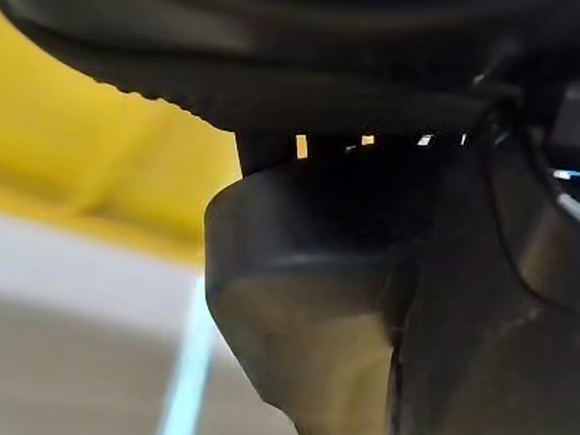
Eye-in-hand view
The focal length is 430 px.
| farther of the surface at (435, 151) and the surface at (203, 89) | the surface at (435, 151) |
| estimated depth of the surface at (465, 266) | 7.2 cm |
| the surface at (518, 174) depth | 6.0 cm |
| lens-to-surface at (457, 325) distance | 7.5 cm |
